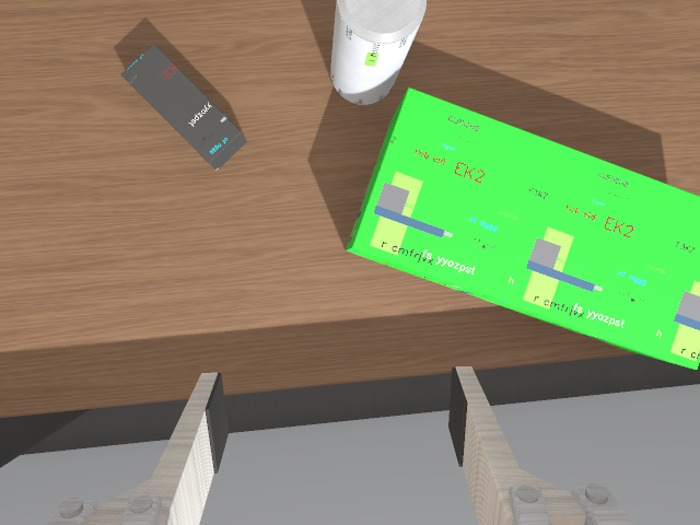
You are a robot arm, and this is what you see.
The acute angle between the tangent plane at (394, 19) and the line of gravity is 90 degrees.
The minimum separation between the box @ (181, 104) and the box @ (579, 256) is 10.4 cm.
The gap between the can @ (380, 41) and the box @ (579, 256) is 1.7 cm.
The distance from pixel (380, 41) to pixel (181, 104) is 16.8 cm.
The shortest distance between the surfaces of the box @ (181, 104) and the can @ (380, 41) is 8.3 cm.
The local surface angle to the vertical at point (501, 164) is 90 degrees.
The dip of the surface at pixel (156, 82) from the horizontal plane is 0 degrees.
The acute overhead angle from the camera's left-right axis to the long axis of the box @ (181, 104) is 45 degrees.
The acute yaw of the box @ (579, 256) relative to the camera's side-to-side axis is 19 degrees.
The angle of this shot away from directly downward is 4 degrees.
